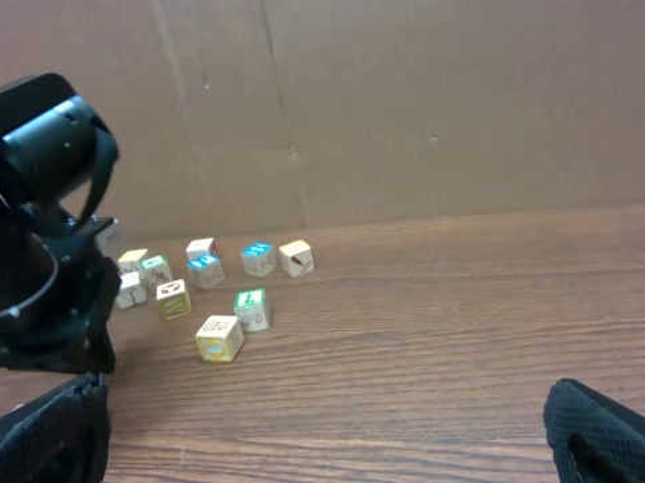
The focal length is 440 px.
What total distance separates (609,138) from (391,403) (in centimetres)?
44.9

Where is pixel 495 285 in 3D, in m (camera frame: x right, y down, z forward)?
(0.178, 0.045, 0.443)

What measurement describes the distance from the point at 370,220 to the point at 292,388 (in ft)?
1.083

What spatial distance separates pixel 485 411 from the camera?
1.006 feet

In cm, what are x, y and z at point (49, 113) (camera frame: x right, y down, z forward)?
(-16.3, -7.7, 26.4)

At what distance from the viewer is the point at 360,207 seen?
24.88 inches

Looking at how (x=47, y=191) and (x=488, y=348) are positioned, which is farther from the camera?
(x=488, y=348)

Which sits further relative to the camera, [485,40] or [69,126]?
[485,40]

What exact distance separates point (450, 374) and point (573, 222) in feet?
1.049

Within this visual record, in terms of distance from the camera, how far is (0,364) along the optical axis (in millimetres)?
298

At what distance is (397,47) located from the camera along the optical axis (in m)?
0.531

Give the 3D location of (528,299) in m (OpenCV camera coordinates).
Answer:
(0.199, 0.056, 0.413)

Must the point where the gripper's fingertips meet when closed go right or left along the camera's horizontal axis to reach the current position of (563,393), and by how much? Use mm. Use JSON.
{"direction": "right", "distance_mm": 46}

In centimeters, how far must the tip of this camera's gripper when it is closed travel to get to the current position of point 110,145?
25.4

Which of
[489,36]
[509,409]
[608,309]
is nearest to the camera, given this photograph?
[509,409]

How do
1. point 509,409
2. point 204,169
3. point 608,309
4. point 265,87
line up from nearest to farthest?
point 509,409, point 608,309, point 265,87, point 204,169

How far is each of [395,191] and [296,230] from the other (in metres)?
0.161

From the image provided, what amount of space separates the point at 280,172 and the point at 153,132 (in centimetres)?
19.3

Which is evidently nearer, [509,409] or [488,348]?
[509,409]

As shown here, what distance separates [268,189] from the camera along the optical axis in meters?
0.645

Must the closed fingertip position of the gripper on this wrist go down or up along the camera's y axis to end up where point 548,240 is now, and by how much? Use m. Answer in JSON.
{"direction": "up", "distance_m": 0.035}

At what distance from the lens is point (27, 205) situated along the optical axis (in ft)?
0.886

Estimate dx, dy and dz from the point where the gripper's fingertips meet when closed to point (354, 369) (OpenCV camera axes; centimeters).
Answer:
(2.4, 7.4, 27.3)

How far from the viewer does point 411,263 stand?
51.1 cm

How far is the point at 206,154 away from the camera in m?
0.638

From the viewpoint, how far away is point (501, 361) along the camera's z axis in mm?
347

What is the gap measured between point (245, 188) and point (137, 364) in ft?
1.005
